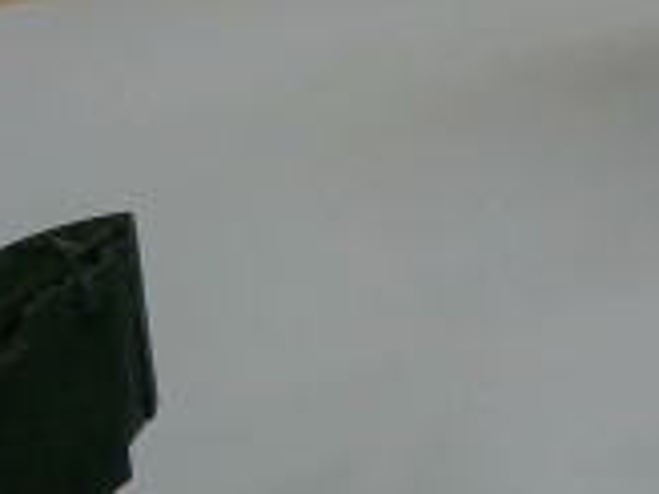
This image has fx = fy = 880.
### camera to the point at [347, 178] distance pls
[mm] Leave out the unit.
275

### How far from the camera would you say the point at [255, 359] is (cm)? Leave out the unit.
22.0

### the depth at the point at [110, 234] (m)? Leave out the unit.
0.088

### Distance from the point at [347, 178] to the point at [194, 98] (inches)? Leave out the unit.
2.9

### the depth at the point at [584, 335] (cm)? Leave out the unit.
21.5

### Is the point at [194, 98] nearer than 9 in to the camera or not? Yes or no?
No.

